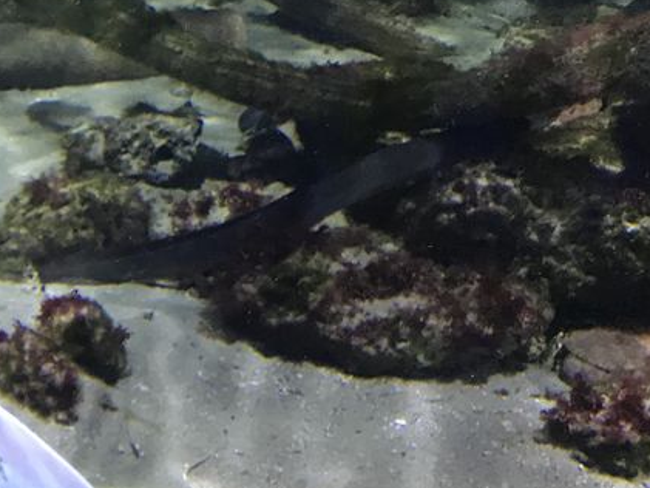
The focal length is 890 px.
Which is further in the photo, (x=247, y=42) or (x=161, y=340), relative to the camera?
(x=247, y=42)

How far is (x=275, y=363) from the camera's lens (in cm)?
494

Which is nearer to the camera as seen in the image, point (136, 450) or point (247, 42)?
point (136, 450)

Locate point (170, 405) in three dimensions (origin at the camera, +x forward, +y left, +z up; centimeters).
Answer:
(436, 77, -81)

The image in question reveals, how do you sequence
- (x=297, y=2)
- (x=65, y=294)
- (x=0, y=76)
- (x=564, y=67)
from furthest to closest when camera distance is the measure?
(x=297, y=2) > (x=0, y=76) > (x=564, y=67) > (x=65, y=294)

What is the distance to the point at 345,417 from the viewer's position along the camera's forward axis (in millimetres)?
4638

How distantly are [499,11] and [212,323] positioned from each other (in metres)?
5.89

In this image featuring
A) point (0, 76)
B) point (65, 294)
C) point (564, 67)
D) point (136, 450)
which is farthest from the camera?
point (0, 76)

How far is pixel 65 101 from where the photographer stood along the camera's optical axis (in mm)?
7453

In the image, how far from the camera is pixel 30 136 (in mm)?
6637

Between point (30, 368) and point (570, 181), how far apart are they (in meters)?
3.39

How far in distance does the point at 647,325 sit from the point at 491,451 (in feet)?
5.06

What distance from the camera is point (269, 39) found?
9.02 meters

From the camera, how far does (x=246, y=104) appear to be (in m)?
6.04

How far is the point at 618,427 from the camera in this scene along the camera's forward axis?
15.4ft

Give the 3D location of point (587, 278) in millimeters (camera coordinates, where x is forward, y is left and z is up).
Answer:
(5572, -1477, -218)

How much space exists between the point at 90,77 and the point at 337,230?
348 centimetres

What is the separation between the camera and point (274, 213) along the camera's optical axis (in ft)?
17.8

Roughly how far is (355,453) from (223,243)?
1.54 meters

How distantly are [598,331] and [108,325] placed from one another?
2803 mm

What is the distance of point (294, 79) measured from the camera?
5.88 meters

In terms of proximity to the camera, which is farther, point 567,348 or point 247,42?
point 247,42

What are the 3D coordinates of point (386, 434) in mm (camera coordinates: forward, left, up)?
(4580, -295, -969)
